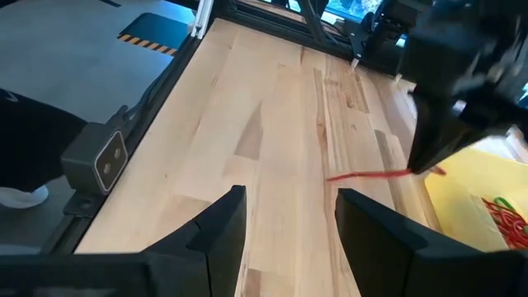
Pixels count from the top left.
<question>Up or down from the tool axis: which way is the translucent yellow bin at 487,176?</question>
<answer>It's down.</answer>
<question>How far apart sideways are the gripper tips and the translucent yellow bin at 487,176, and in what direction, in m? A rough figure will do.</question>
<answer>0.31 m right or so.</answer>
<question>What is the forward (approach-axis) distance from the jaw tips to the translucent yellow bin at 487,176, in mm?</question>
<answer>252 mm or so.</answer>
